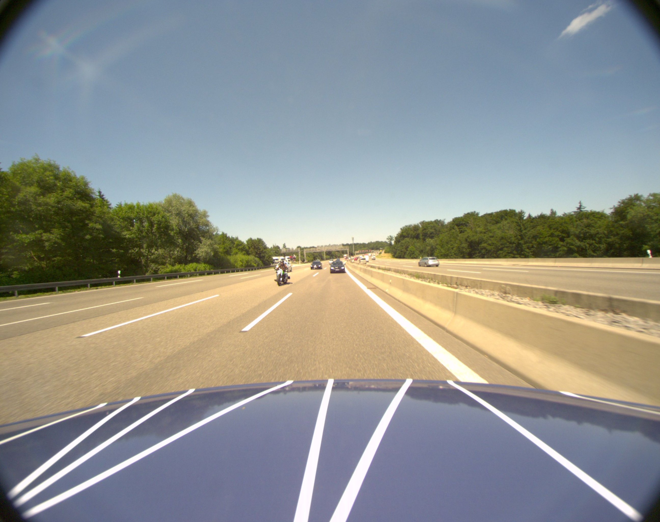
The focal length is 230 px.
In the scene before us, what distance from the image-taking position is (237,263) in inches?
2231

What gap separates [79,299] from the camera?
12461mm

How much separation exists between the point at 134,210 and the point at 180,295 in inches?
914

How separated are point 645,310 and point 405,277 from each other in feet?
24.4

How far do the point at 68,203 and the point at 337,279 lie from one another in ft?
78.8

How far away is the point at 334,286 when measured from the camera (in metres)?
14.1

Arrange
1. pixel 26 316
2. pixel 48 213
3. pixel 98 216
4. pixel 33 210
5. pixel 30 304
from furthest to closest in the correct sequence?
pixel 98 216 → pixel 48 213 → pixel 33 210 → pixel 30 304 → pixel 26 316

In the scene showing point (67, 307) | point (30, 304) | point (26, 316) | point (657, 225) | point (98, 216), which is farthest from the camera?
point (657, 225)

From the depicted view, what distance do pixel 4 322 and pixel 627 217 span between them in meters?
103

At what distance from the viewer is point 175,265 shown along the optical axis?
123 feet

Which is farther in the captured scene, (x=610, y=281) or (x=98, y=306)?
(x=610, y=281)

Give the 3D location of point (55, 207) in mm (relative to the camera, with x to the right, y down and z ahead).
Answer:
(-23259, -4702, 19526)

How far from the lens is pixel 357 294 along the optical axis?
10.6 m

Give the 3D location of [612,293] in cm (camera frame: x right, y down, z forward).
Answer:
(1053, 111, 867)

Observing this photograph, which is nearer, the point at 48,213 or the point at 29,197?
the point at 29,197

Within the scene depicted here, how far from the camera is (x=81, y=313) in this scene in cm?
857

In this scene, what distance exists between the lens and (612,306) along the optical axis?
6.69 metres

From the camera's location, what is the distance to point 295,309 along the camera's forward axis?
792cm

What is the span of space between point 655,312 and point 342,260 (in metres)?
26.4

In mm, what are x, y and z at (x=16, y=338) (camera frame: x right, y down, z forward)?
(-7577, 1809, 5579)

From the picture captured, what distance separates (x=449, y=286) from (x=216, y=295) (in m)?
11.0

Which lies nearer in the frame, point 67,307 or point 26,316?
point 26,316

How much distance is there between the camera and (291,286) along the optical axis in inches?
596
